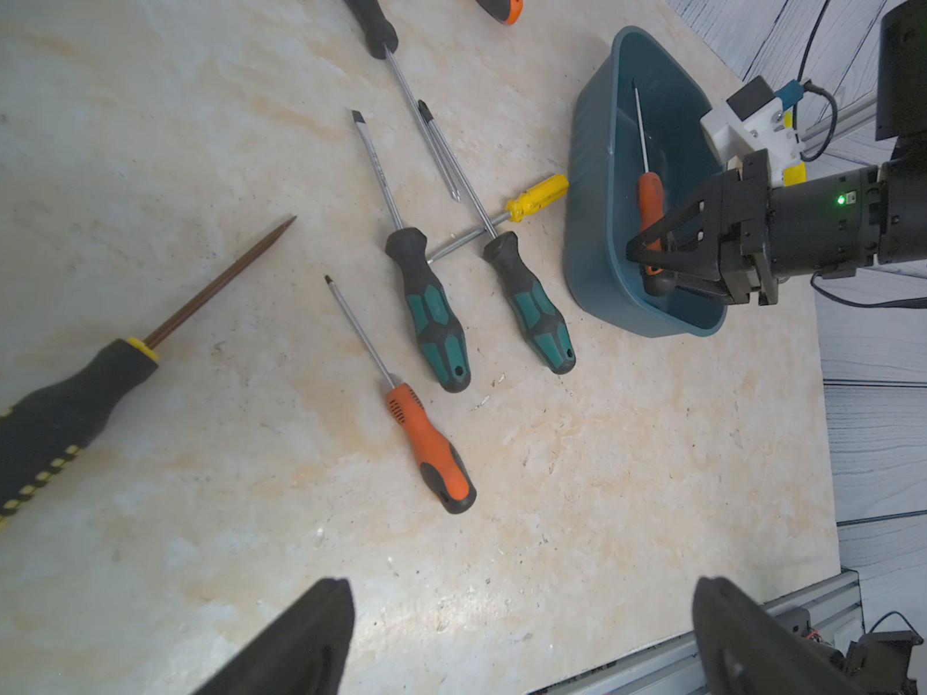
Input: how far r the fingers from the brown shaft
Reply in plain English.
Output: Approximately 211 mm.
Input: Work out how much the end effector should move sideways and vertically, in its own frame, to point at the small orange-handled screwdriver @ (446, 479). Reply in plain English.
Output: It's 38 mm to the left and 75 mm down.
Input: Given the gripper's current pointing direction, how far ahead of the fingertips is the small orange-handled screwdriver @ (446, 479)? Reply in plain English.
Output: Estimated 118 mm.
